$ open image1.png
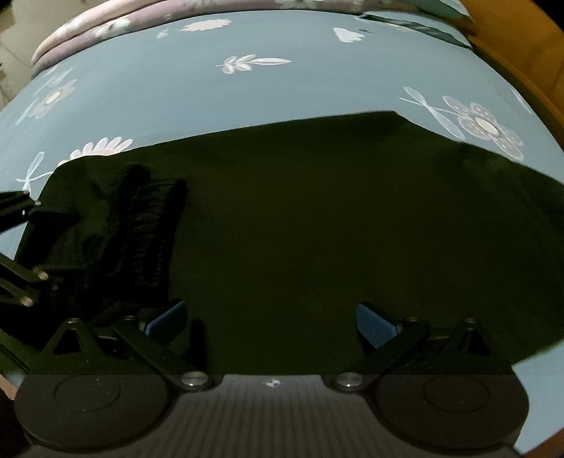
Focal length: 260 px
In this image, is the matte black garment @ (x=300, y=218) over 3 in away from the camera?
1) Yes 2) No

1) Yes

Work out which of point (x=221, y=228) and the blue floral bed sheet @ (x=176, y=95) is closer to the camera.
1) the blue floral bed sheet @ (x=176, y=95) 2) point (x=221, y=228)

2) point (x=221, y=228)

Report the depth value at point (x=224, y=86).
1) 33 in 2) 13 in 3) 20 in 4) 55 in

2) 13 in

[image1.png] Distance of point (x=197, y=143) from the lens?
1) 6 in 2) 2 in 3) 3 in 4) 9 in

4) 9 in

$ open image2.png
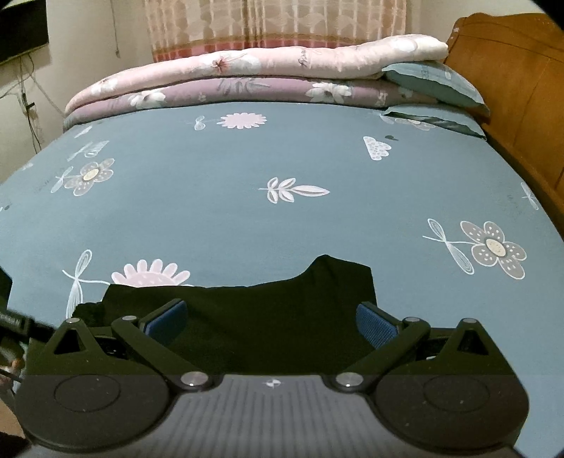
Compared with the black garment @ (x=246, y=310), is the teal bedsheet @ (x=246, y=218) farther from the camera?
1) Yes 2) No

1) Yes

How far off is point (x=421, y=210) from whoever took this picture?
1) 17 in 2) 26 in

1) 17 in

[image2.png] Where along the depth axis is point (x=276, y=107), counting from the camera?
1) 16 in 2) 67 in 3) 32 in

3) 32 in

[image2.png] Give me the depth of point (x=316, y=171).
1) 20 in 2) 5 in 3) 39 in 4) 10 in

1) 20 in

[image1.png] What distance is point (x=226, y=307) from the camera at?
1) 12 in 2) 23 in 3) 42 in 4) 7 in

4) 7 in

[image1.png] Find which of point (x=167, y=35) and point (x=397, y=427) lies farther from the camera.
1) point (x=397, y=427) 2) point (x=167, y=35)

2) point (x=167, y=35)

